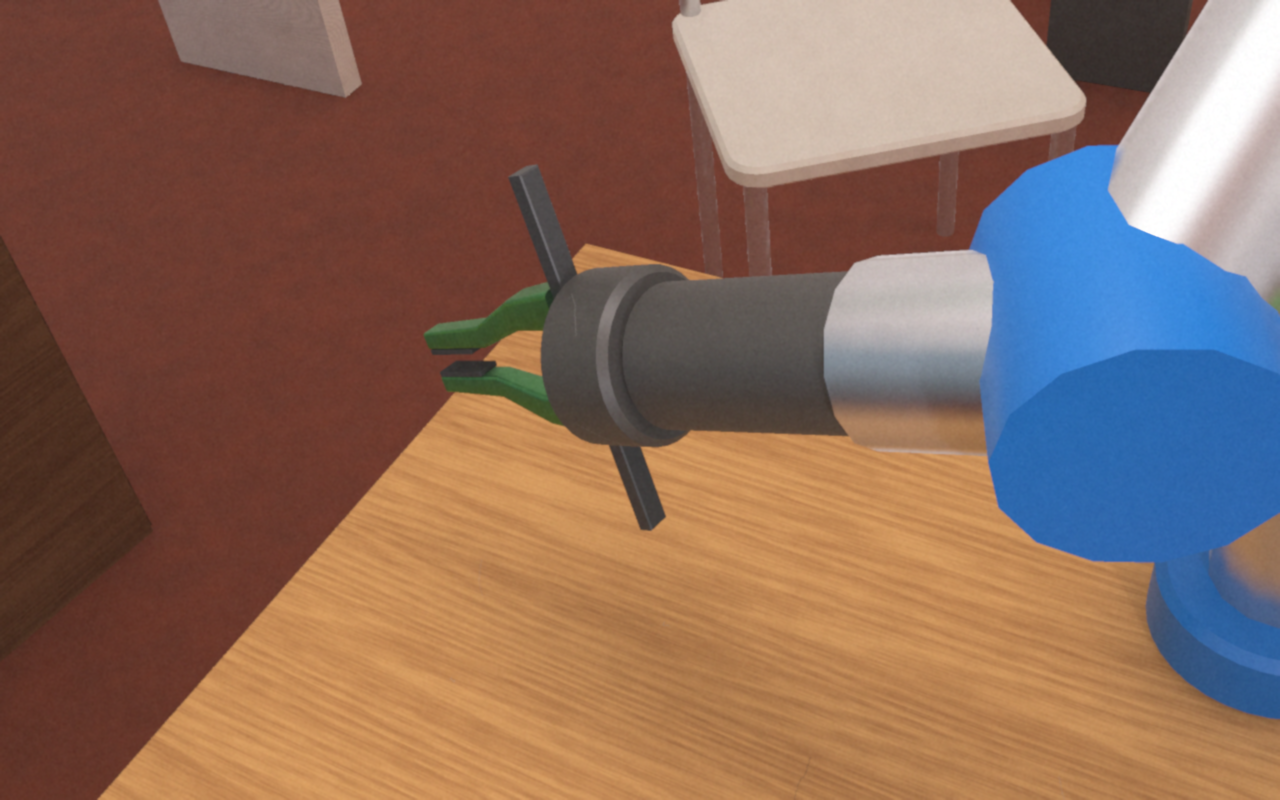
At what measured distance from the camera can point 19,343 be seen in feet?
5.435

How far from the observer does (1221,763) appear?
527mm

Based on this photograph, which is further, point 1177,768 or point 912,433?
point 1177,768

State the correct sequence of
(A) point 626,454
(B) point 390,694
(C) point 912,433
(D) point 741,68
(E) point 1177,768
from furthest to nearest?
(D) point 741,68
(B) point 390,694
(E) point 1177,768
(A) point 626,454
(C) point 912,433

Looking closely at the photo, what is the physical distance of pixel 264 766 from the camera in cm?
57.2

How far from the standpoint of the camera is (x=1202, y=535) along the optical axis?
32.8 cm

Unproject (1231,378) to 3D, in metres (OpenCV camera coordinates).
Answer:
(0.125, -0.005, 0.294)

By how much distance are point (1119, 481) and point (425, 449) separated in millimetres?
437

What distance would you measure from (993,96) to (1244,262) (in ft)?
4.688

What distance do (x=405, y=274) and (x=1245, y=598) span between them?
1906mm

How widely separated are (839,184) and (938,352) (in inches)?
81.27

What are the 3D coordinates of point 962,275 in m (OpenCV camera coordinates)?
(0.081, -0.031, 0.349)

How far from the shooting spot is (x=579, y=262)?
796 mm

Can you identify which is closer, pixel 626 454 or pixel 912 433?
pixel 912 433

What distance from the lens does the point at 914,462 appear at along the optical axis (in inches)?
25.82

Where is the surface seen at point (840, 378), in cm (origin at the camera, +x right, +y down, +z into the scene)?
(5.2, -0.6, 36.4)

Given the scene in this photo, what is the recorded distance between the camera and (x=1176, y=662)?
21.68 inches

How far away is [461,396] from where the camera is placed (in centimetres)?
72.4

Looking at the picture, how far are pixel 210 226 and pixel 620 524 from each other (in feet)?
6.589

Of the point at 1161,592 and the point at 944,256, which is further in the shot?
the point at 1161,592

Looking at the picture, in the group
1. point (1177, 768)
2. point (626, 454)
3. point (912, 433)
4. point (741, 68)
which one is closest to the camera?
point (912, 433)

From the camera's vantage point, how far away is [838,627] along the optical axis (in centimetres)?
59.2

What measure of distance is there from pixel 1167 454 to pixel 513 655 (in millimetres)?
350
